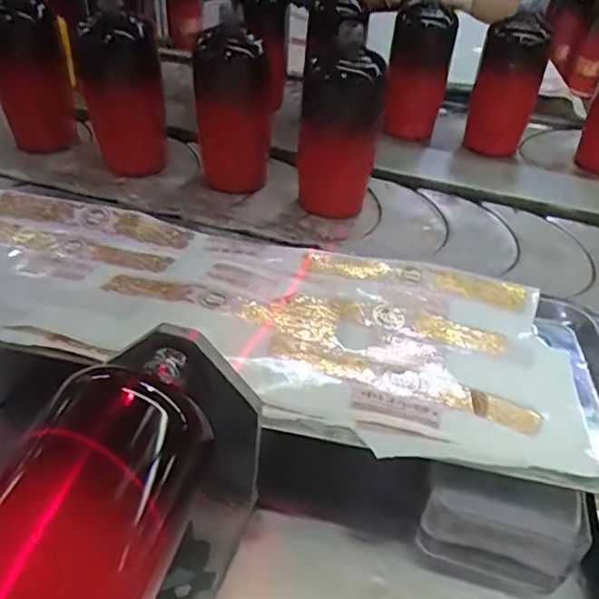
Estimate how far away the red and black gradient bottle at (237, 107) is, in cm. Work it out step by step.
Endpoints: (230, 21), (245, 193)
Real size: about 19.3 cm
Size in the image = sqrt((245 - 230)^2 + (193 - 21)^2) = 173 px
Focal length: about 560 px
Depth = focal length * real size / size in the image = 560 * 19.3 / 173 = 62.5 cm
